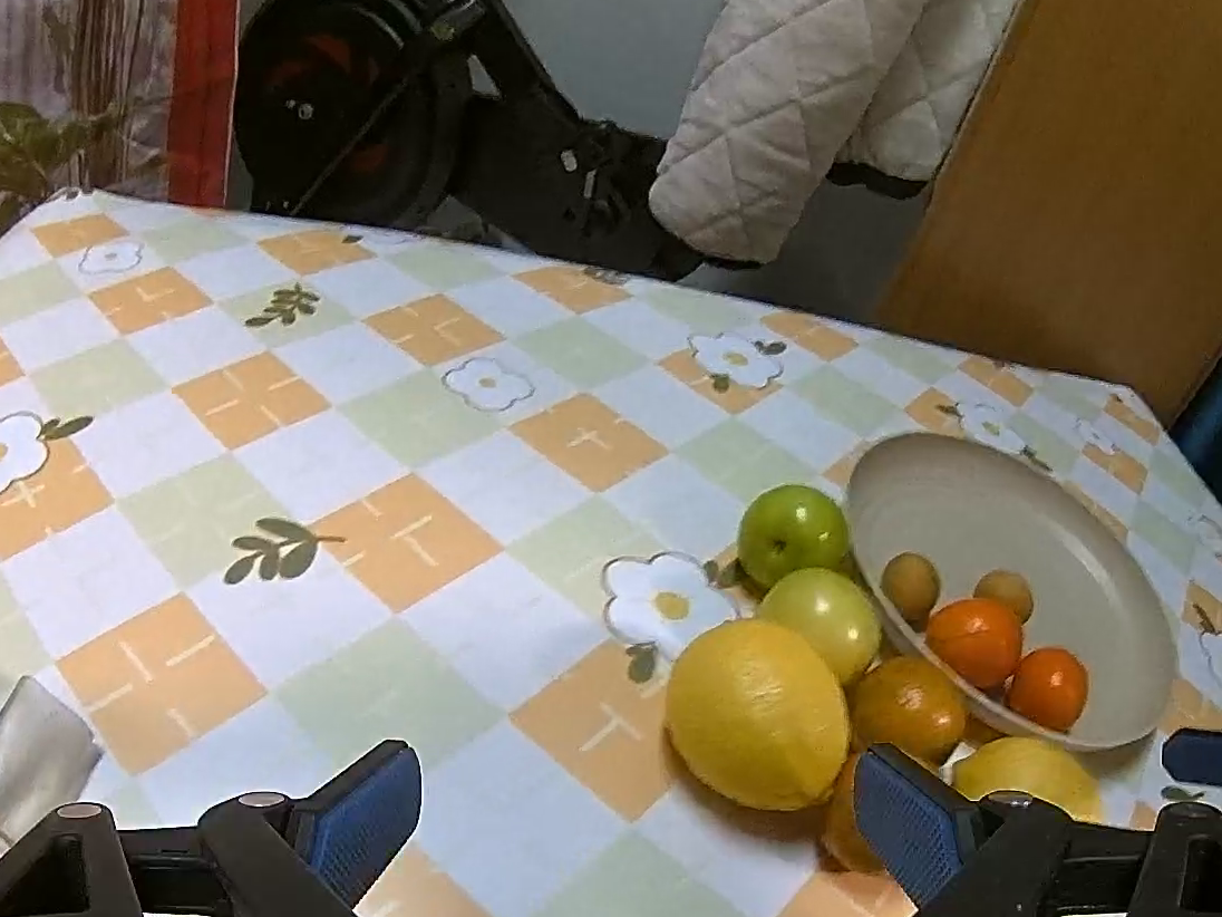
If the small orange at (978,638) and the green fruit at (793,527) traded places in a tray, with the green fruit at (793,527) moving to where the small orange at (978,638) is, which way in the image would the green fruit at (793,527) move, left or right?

Right.

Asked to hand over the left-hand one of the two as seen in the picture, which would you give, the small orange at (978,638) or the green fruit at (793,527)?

The green fruit.

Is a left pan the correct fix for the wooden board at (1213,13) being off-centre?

No.

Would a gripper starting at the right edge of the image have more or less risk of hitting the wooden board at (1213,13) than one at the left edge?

More.

